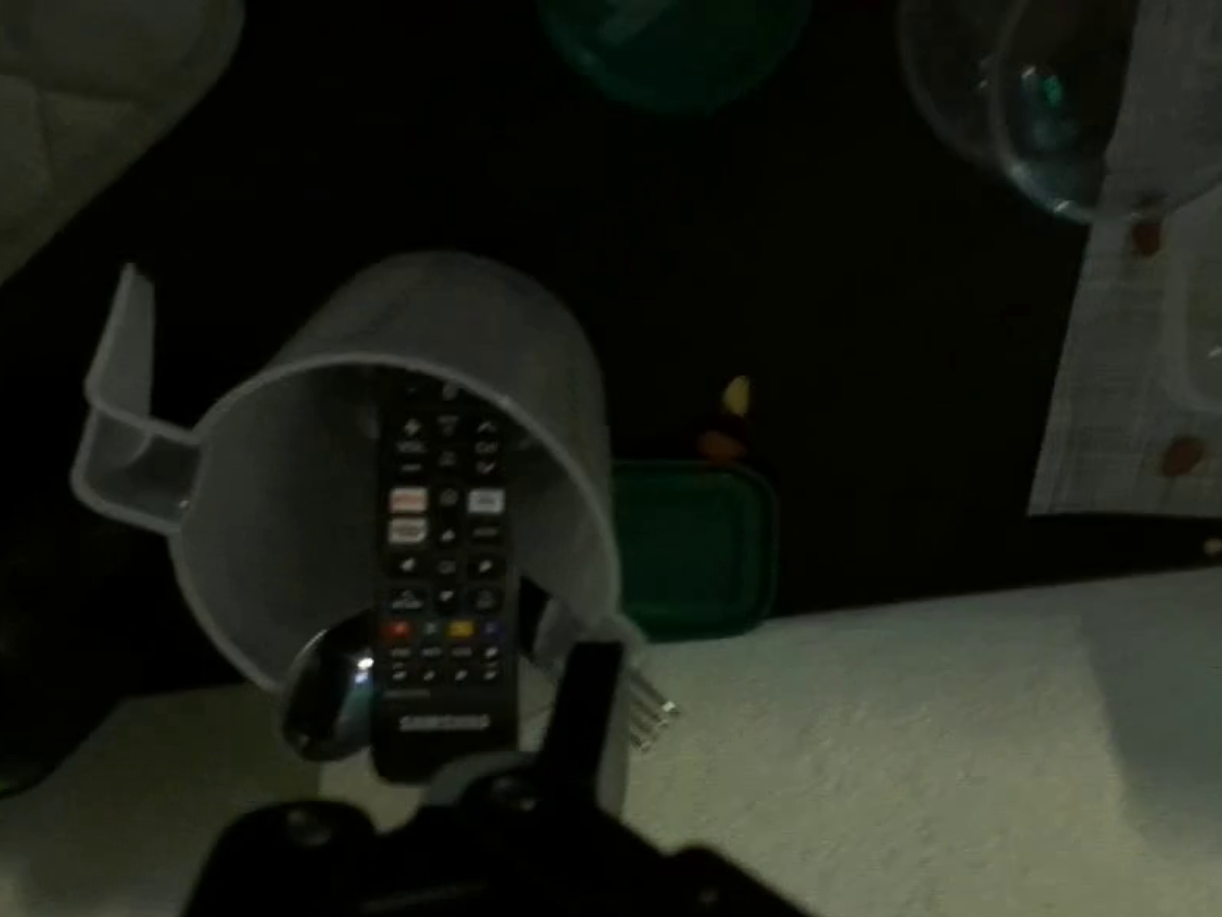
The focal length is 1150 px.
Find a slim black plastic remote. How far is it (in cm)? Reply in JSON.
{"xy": [445, 714], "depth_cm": 34.2}
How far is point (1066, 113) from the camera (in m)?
0.37
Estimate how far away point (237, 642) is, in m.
0.34
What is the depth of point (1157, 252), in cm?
39.8
